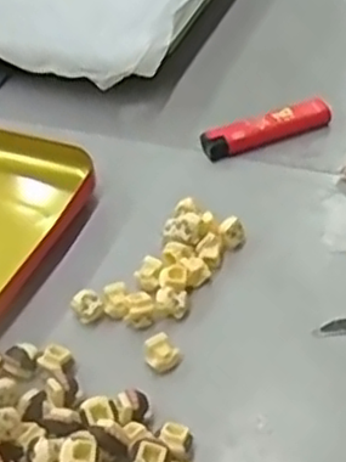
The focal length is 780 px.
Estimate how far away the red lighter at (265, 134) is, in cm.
46.7
